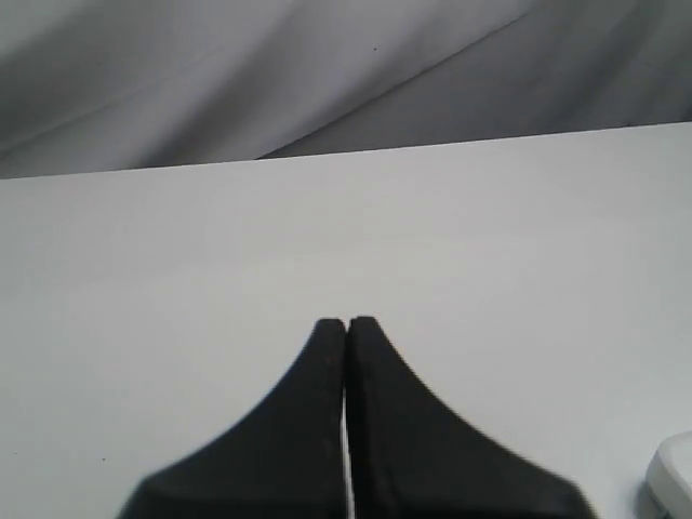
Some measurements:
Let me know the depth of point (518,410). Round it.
Around 13 inches.
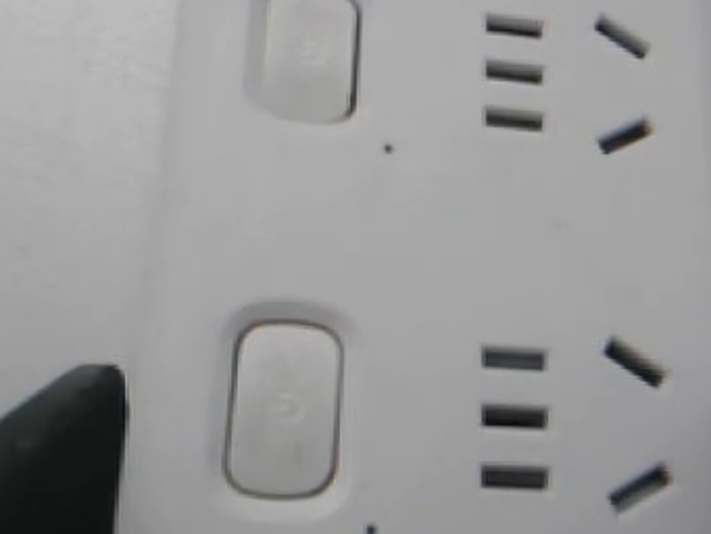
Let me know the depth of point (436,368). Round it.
Around 4 inches.
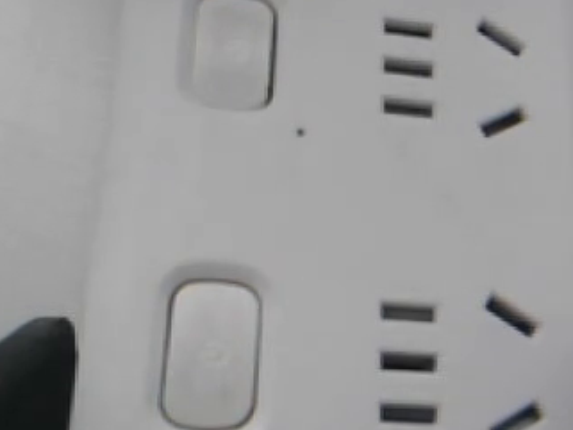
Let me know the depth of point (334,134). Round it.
Around 5 inches.
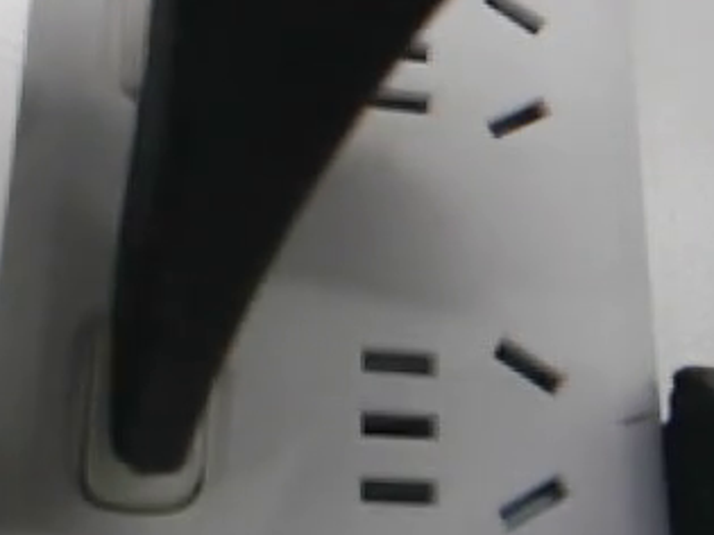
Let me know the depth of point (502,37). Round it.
Around 5 inches.
